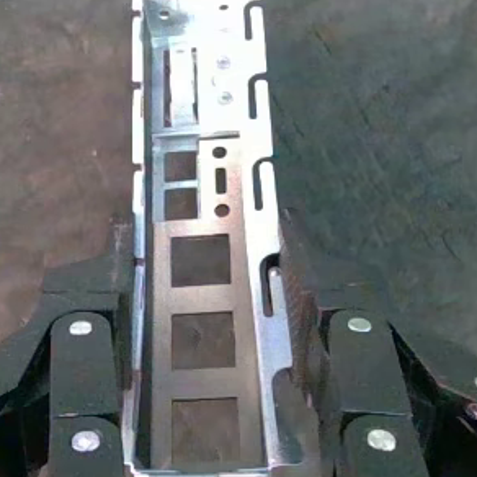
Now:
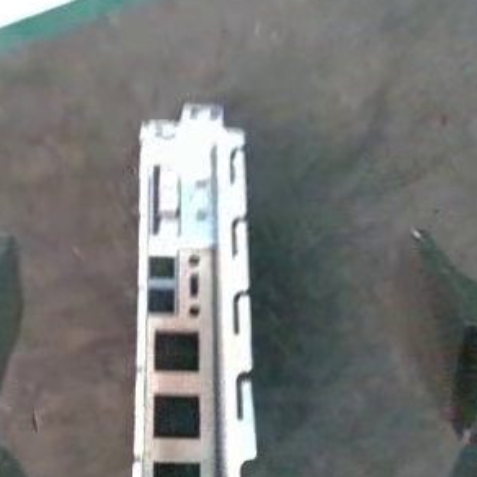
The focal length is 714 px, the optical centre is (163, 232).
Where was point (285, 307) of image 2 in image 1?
[341, 250]
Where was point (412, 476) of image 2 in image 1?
out of view
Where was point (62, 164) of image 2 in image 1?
[85, 57]
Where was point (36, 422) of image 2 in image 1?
hidden
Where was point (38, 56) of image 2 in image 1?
out of view
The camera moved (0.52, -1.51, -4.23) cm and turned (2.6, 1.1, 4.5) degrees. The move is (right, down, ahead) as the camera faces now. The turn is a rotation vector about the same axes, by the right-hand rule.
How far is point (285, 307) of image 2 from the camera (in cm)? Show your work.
In image 1: (341, 250)
Lens distortion: small
With the camera's turn undone = (341, 250) rotated by (-2.6, -1.1, -4.5) degrees = (329, 269)
Shift in x = 329 - 285 = 44 px
Pixels from centre = 329 - 163 = 166 px
Depth = (focal length * move right - pixels from centre * move ahead) / shift = (714 * 0.52 - 166 * (-4.23)) / 44 = (371.28 - (-702.18)) / 44 = 1073.46 / 44 = 24.4 cm
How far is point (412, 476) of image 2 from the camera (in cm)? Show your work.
In image 1: out of view, so can't triangulate
Estimated depth ~ 23.5 cm
